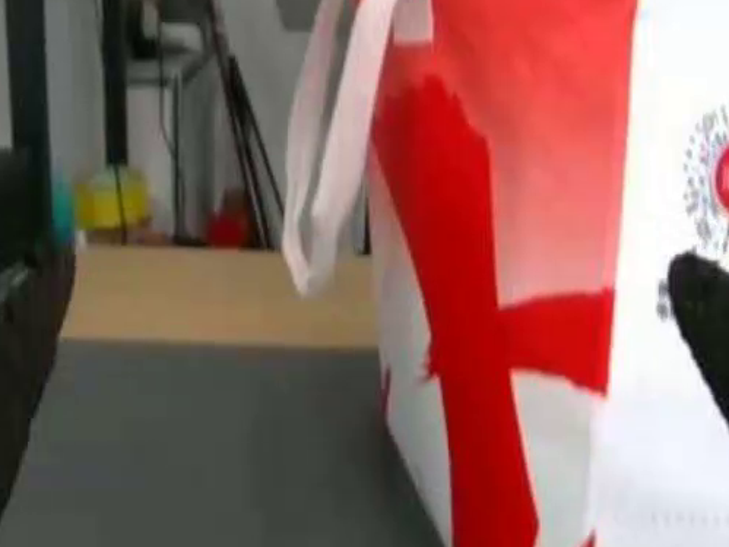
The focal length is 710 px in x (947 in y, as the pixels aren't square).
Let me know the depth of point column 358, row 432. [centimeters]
It's 52.1 centimeters away.
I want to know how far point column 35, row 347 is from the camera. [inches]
About 4.1 inches.
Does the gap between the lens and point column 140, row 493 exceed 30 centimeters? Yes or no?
yes
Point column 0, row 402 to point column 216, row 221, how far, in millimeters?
Roughly 2852 millimeters in a straight line.
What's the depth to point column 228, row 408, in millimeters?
Roughly 532 millimeters.
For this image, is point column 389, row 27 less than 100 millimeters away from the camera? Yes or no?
no
